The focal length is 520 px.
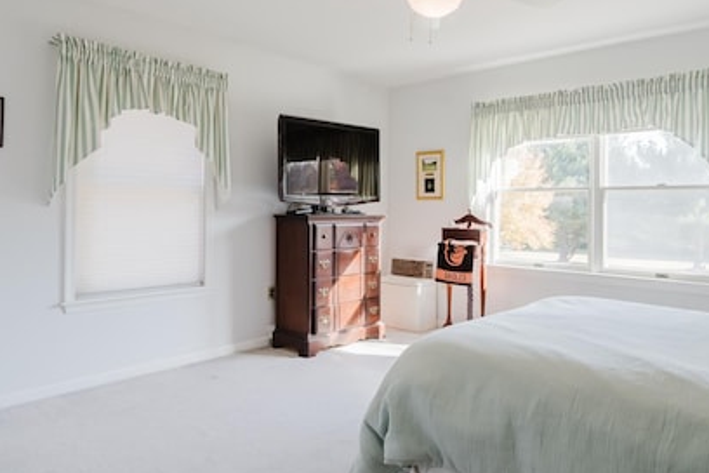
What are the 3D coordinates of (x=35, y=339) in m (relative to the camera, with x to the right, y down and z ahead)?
(-1.97, 0.64, 3.41)

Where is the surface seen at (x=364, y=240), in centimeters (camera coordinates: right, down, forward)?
(10, 3, 471)

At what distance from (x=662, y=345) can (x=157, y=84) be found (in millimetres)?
3512

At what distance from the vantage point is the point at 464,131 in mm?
5020

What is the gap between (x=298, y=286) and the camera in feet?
14.5

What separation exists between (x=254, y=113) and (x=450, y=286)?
2340mm

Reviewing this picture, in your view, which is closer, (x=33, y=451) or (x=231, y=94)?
(x=33, y=451)

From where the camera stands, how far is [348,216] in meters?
4.52

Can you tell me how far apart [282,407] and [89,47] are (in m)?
2.62

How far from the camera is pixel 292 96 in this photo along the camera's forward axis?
472 cm

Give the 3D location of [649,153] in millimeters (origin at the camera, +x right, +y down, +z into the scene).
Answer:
(2313, -649, 3928)

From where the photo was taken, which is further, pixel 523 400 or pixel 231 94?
pixel 231 94

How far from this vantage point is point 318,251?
4.35m

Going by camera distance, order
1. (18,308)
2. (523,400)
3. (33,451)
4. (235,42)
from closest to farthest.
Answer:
(523,400), (33,451), (18,308), (235,42)

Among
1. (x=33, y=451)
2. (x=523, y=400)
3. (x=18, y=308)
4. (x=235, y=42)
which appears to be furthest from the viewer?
(x=235, y=42)

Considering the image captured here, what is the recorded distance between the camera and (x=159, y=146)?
3.93 meters

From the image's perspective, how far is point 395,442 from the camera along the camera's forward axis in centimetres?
192

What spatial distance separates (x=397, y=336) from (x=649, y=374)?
3.41 m

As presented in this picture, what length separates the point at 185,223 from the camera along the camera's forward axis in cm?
412

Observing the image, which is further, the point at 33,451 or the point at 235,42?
the point at 235,42

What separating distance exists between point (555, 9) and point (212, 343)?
3541mm

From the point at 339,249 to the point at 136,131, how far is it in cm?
181

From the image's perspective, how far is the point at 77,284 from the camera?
3.61 meters
